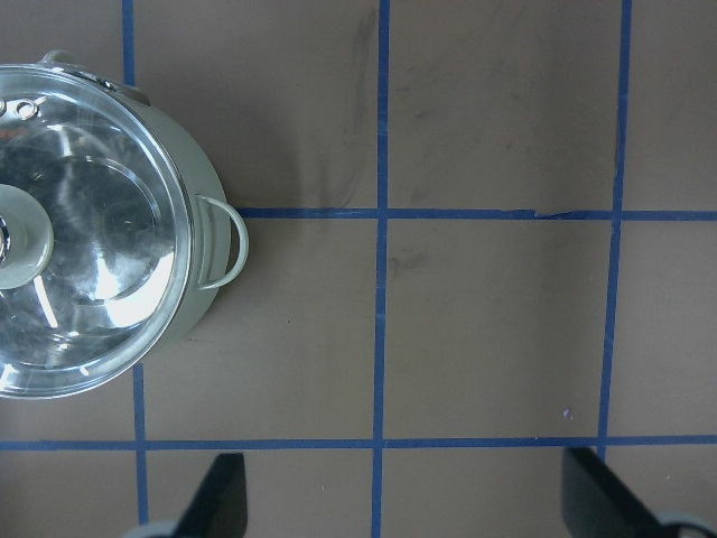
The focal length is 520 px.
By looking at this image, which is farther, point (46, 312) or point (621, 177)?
point (621, 177)

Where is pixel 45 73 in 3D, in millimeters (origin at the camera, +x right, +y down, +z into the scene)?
(-228, -137, 367)

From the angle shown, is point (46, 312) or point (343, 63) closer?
point (46, 312)

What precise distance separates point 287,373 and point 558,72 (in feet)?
1.32

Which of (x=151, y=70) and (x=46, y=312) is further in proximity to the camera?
(x=151, y=70)

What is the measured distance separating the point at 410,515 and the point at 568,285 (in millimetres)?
293

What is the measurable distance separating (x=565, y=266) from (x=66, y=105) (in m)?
0.46

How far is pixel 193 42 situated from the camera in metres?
0.49

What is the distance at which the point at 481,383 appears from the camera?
536 millimetres

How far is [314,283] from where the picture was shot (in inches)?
20.39

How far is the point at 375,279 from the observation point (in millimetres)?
520

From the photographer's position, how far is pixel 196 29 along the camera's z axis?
487 mm

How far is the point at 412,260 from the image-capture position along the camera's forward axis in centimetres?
51.9

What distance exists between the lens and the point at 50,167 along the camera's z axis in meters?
0.39

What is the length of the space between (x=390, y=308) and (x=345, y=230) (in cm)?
9.1

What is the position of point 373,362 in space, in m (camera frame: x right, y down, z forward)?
(0.008, 0.099, 0.529)

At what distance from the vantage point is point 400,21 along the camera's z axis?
0.49 metres

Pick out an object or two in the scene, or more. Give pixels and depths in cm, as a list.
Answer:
- lid [90,246]: 39.4 cm
